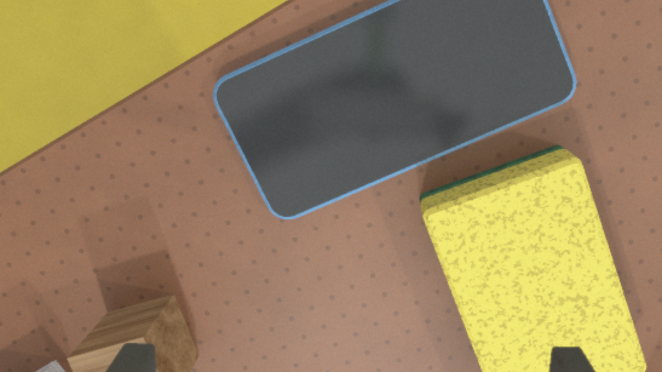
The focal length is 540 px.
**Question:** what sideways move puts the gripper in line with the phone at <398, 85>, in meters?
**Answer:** Should be 0.018 meters to the right.

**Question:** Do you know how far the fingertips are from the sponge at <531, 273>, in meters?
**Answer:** 0.128 meters from the fingertips.

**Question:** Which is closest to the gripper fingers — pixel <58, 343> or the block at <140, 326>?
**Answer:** Go with the block at <140, 326>.

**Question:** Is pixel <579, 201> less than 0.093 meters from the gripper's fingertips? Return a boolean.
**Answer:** false

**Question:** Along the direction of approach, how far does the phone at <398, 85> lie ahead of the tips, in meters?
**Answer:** About 0.118 meters along the axis.

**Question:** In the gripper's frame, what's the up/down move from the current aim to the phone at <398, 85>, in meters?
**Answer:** About 0.049 meters up.

